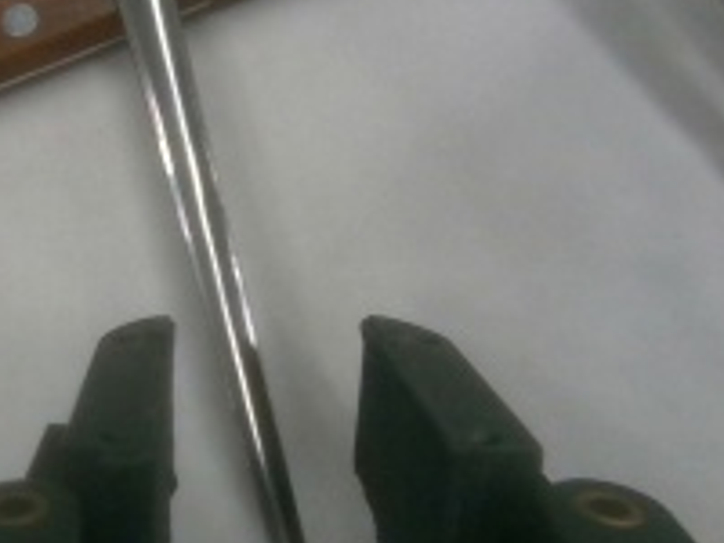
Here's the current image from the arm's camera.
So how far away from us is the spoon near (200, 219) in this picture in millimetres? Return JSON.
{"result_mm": 128}
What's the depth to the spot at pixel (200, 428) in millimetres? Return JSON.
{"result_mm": 123}
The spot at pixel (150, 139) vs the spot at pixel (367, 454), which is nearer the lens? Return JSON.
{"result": "spot at pixel (367, 454)"}
